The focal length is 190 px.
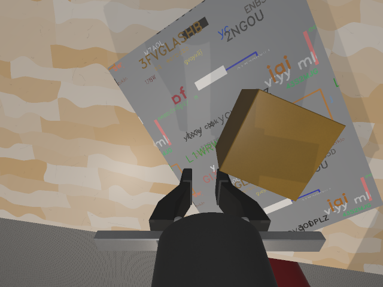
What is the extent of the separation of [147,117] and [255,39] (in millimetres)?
112

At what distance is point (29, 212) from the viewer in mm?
255

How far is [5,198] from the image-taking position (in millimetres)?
251

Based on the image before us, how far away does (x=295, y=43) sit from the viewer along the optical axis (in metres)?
0.15

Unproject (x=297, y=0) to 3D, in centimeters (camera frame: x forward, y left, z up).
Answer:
(14.2, -8.0, 10.8)

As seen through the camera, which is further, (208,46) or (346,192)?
(346,192)

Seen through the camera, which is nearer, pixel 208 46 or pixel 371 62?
pixel 208 46

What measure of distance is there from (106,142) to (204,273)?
0.616 ft

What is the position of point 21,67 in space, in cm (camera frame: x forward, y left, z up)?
(20.2, 18.2, 8.2)

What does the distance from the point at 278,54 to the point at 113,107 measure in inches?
6.63

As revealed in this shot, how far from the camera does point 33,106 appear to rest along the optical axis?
8.39 inches

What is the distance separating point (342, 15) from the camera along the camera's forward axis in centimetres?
16.8

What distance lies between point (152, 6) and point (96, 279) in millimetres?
1539

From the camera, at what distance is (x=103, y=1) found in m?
0.18

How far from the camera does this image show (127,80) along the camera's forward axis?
167 millimetres

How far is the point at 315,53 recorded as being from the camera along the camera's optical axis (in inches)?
5.94

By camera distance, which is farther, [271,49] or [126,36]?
[126,36]
